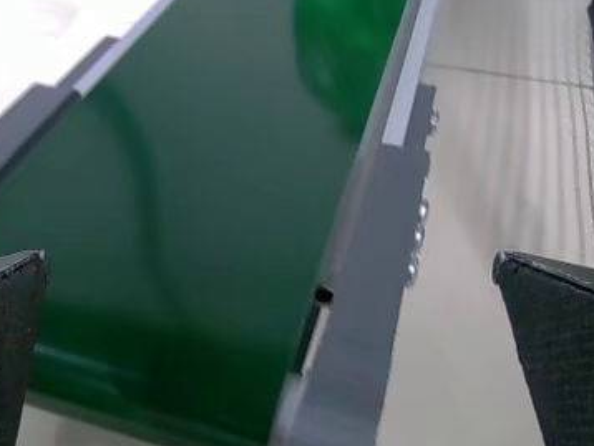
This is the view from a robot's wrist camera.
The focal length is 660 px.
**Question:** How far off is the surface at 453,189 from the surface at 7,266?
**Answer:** About 21.4 centimetres

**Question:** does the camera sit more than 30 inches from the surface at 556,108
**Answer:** No

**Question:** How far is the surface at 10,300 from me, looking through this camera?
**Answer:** About 8.3 centimetres

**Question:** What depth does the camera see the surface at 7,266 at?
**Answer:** About 8.5 centimetres

